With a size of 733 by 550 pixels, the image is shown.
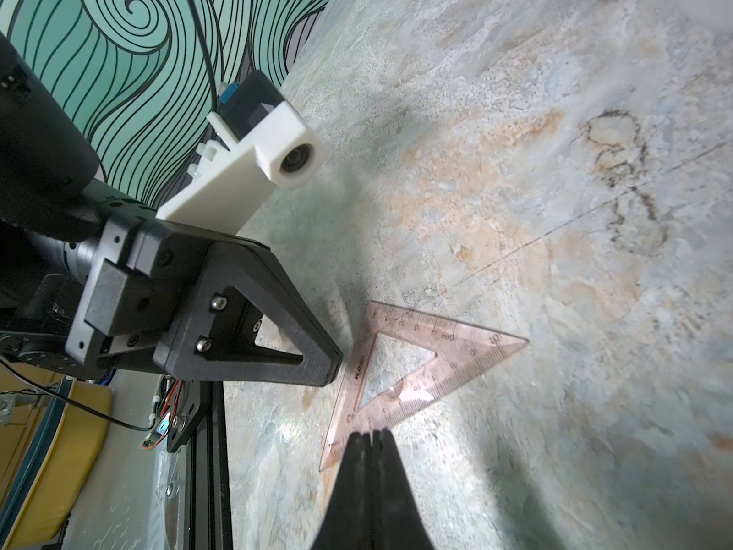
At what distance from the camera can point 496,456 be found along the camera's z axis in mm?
103

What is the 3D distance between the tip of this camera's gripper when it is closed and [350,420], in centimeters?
6.2

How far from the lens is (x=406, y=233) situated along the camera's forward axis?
170 millimetres

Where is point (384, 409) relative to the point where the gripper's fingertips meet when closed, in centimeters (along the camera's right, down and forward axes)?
(0.8, 0.8, 4.6)

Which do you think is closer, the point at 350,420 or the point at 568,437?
the point at 568,437

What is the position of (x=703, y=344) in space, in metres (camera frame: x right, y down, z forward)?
(0.085, 0.016, 0.078)

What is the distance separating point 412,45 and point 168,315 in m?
0.240

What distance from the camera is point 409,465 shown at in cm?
12.4

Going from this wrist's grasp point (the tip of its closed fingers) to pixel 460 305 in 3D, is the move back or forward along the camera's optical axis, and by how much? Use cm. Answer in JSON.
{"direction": "forward", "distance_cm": 3.6}

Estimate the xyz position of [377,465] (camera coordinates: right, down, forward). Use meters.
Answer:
(0.003, 0.050, 0.088)

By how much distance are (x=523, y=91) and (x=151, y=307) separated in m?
0.196

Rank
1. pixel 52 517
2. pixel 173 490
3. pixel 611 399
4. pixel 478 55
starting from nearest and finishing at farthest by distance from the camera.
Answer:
1. pixel 611 399
2. pixel 478 55
3. pixel 173 490
4. pixel 52 517

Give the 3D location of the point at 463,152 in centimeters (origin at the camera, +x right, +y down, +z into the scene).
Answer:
(5.1, -5.9, 16.0)

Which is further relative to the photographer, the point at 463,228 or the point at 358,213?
the point at 358,213

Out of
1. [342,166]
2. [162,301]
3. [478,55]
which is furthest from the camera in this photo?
[342,166]

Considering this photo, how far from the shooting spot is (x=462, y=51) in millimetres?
189

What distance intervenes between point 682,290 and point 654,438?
0.037 meters

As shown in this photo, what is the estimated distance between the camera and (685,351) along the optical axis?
3.15 inches

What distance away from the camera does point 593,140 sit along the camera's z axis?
11.4cm

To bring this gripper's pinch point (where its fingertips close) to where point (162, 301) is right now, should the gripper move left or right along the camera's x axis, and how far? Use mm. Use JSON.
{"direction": "left", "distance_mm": 95}

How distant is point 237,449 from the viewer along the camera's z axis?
0.228m

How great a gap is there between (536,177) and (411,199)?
0.219 feet

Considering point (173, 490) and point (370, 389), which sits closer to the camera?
point (370, 389)

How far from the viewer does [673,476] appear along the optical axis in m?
0.076

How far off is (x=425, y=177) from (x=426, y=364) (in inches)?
3.82

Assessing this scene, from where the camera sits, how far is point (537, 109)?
13.6 centimetres

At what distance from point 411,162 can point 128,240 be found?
0.491ft
